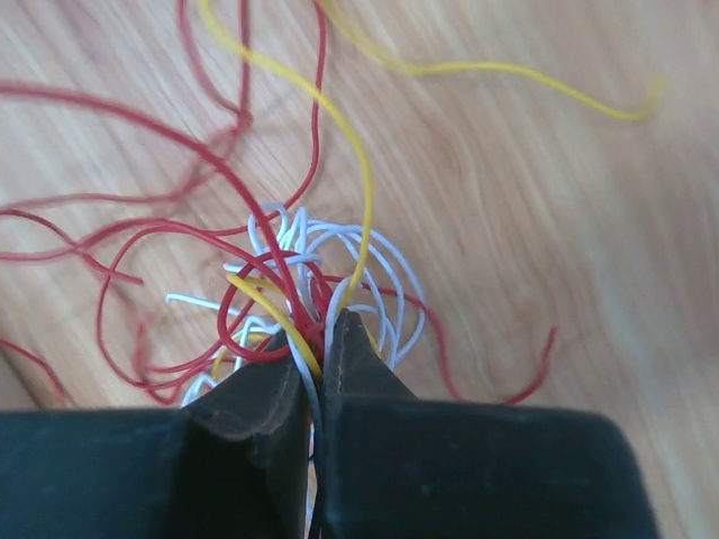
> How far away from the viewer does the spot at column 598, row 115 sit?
The depth is 14.6 cm.
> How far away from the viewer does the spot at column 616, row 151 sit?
The depth is 14.7 cm.
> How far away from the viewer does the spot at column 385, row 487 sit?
The depth is 3.0 cm.
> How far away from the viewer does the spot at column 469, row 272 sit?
The depth is 16.3 cm.
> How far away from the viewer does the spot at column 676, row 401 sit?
The depth is 16.4 cm.
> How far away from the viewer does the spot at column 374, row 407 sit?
The depth is 3.4 cm.
